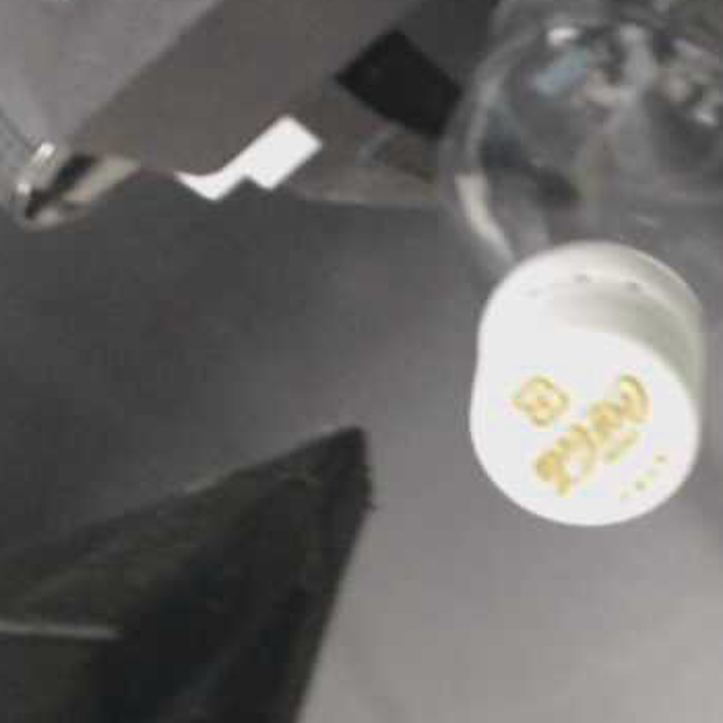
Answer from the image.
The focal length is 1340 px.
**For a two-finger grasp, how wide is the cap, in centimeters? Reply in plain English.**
Best guess: 3.0 cm.

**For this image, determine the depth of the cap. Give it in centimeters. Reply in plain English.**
Looks like 17.3 cm.

